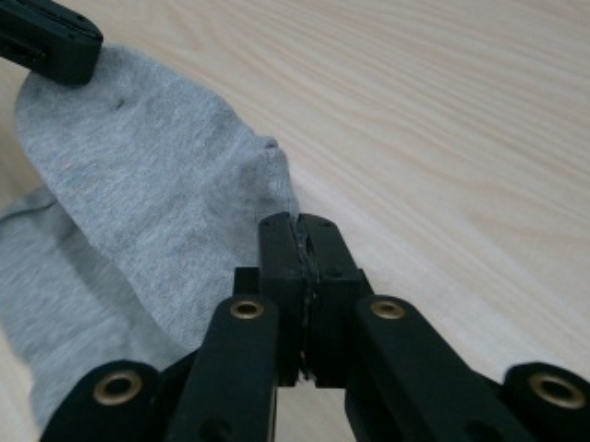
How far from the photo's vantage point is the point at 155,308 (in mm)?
148

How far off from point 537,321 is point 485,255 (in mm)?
32

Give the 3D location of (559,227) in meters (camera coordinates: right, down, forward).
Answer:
(0.119, 0.003, 0.191)

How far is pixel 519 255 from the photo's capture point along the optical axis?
0.184 m

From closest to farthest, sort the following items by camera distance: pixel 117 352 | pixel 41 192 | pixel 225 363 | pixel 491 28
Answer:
pixel 225 363 → pixel 117 352 → pixel 41 192 → pixel 491 28

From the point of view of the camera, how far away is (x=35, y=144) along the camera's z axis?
0.555 ft

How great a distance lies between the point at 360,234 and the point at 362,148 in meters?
0.053

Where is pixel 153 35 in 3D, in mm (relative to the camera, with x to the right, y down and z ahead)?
(-101, -133, 279)

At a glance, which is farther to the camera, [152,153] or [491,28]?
[491,28]

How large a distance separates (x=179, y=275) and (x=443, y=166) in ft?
0.463

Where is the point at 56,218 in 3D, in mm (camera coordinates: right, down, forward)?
(-120, -1, 190)

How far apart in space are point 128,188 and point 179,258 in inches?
1.59

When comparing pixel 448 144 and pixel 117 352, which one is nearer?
pixel 117 352

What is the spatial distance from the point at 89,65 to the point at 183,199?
7.4 cm

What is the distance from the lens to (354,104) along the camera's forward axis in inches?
9.28

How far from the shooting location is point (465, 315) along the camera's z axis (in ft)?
0.556

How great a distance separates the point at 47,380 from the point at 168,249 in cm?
7.2

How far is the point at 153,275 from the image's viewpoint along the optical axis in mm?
155

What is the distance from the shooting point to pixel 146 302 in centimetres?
15.1

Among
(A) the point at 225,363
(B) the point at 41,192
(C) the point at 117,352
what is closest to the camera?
(A) the point at 225,363

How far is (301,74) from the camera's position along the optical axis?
25.1cm

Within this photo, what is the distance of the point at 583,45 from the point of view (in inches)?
10.16

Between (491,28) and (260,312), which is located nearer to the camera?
(260,312)
